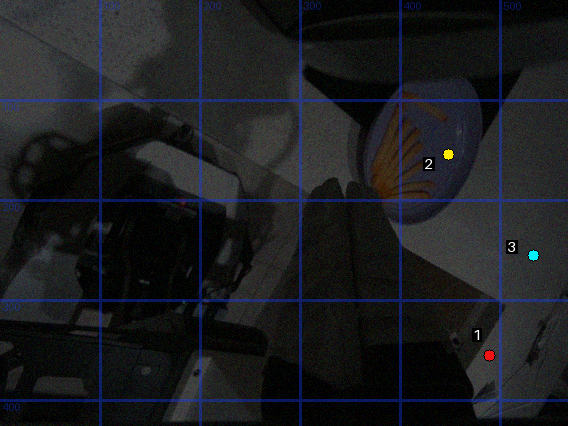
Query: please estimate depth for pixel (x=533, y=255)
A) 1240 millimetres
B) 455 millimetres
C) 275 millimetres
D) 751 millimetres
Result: D
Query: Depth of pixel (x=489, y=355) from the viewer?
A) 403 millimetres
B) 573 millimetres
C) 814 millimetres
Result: C
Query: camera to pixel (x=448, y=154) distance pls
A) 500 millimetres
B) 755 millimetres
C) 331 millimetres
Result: A
